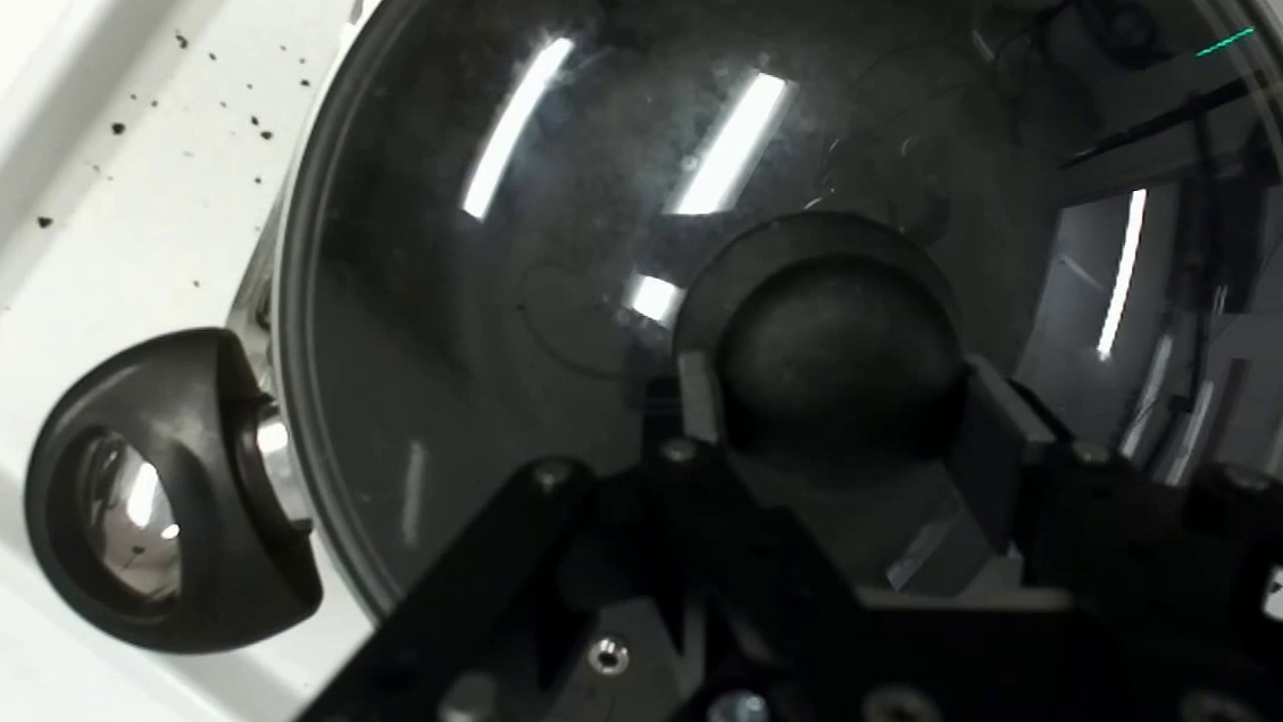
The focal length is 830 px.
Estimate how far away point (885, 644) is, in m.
0.08
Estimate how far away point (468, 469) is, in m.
0.21
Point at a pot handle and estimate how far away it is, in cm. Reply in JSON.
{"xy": [217, 494], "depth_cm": 20.8}
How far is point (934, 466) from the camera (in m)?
0.18
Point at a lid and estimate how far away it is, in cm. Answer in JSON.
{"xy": [481, 347], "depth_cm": 21.5}
